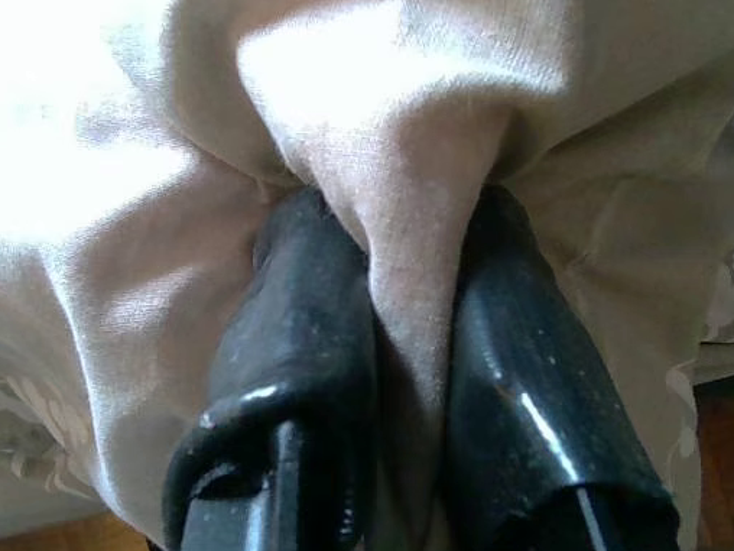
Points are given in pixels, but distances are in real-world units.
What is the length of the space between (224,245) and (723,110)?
82mm

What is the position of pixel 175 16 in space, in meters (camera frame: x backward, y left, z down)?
(-0.064, 0.022, -0.029)

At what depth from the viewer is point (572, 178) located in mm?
93

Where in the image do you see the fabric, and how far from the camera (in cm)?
(412, 207), 5.7 cm

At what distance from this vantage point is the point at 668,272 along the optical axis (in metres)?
0.118

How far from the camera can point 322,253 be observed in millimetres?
62

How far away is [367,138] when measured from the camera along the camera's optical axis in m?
0.056

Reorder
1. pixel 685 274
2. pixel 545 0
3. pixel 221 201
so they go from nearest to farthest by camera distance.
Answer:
1. pixel 545 0
2. pixel 221 201
3. pixel 685 274

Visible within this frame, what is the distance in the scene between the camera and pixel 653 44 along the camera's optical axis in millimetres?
70

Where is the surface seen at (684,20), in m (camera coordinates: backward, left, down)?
(-0.070, -0.039, -0.032)

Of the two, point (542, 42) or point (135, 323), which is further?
point (135, 323)

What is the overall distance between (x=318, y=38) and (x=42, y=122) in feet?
0.202

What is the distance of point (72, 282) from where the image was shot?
0.087m

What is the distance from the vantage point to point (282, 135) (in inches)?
2.52

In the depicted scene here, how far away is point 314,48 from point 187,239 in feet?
0.126

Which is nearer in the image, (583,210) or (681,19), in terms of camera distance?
(681,19)

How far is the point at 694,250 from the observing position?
11.8 centimetres

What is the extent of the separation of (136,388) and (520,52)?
73 millimetres
